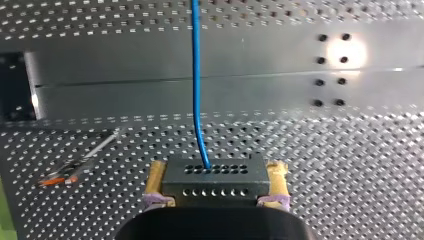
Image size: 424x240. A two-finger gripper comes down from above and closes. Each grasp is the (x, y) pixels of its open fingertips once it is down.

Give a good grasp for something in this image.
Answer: [[67, 151], [71, 189]]

